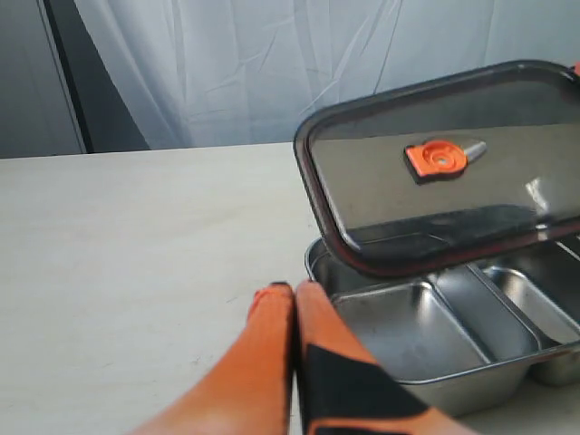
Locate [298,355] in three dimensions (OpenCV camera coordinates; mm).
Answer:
(2, 36, 101)

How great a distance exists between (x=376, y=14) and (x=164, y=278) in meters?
0.506

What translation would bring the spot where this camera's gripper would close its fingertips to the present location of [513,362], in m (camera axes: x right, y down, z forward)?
(0.128, 0.063, 0.140)

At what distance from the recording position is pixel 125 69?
739 mm

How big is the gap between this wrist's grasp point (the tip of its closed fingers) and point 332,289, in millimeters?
271

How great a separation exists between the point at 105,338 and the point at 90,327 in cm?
2.0

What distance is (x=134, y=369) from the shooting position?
33.7 cm

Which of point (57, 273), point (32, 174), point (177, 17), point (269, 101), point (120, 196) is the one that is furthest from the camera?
point (269, 101)

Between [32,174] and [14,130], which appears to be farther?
[14,130]

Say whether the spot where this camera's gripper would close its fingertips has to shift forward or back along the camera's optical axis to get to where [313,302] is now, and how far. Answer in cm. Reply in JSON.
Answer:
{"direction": "back", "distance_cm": 1.8}

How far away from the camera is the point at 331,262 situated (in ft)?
1.212

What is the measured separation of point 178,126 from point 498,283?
0.561 m

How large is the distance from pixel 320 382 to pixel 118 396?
0.297 m

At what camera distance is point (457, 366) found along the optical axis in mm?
329

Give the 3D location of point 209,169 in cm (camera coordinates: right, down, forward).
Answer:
(-10.7, -3.7, 60.9)

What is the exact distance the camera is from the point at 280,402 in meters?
0.066

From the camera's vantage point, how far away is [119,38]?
71.5 cm

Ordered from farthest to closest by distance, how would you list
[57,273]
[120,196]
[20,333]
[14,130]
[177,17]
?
[14,130] → [177,17] → [120,196] → [57,273] → [20,333]

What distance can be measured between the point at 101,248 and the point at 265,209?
0.178 m

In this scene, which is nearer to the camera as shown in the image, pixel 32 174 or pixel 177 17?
pixel 32 174

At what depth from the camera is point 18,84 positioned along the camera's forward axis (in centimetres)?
95.3

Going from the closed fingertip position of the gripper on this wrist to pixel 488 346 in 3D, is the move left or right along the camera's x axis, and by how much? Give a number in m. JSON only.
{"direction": "right", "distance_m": 0.146}

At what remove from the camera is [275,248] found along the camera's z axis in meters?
0.455

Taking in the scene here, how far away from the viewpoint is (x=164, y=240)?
474 millimetres

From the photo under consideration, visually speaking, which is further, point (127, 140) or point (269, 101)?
point (127, 140)

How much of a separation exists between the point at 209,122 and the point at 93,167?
0.671 ft

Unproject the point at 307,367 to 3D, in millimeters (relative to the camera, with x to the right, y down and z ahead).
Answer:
(3, 30, 79)
